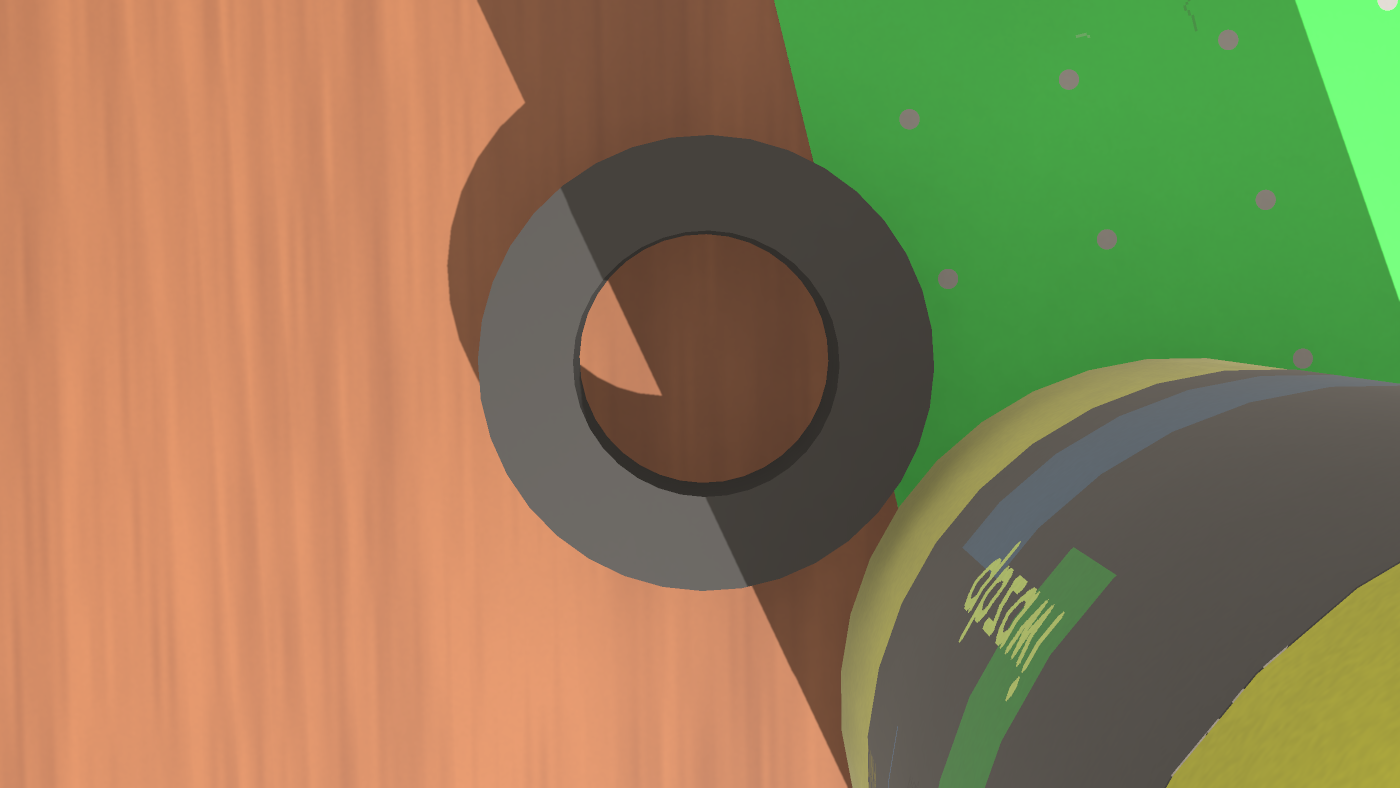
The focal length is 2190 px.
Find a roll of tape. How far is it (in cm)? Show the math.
Location: (763, 502)
Edge pixels: (545, 202), (866, 523)
Apparent span = √((866 - 545)² + (523 - 202)²) = 454 px
Physical span ≈ 5.5 cm
Distance from the camera = focal length × physical span / apparent span = 2190 × 5.5 / 454 = 26.5 cm
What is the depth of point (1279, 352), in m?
0.283
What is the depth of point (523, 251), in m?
0.262
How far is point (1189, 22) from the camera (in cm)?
28.0
